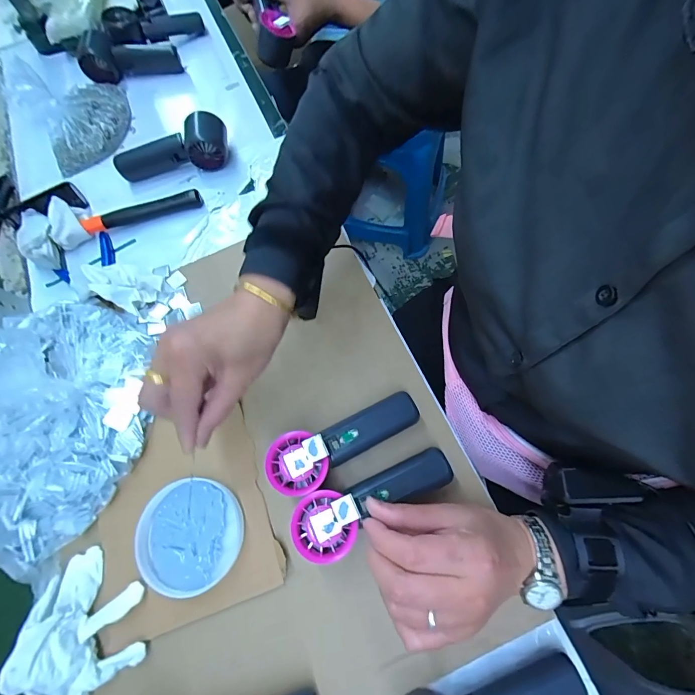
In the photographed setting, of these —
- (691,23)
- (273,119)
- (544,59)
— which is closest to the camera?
(691,23)

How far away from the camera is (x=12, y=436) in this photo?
0.373 meters

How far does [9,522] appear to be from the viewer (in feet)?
1.158

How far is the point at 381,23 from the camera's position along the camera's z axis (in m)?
0.278

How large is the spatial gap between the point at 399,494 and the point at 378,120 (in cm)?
32.9

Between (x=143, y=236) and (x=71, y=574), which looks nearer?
(x=71, y=574)

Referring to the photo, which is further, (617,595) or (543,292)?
(617,595)

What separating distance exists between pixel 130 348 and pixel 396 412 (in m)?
0.301

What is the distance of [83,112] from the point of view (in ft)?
1.793

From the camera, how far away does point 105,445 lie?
0.366 m

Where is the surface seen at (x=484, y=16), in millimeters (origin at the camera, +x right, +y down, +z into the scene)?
(76, -183, 197)

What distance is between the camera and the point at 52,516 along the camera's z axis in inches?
14.18

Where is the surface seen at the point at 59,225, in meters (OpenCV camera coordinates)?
(-0.373, -0.158, 0.461)

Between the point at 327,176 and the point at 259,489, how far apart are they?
31.0cm

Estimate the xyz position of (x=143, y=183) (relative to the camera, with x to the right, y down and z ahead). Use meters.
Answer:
(-0.300, -0.242, 0.525)

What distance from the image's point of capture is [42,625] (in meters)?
0.312

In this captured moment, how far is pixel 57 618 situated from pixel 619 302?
0.495 metres

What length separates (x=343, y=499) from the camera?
1.008ft

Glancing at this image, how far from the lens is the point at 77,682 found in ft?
0.995

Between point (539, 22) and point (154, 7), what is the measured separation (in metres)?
0.790

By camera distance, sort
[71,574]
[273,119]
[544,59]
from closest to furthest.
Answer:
[544,59] < [71,574] < [273,119]

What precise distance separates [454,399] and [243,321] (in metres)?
0.266

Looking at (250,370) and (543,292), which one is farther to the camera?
(250,370)
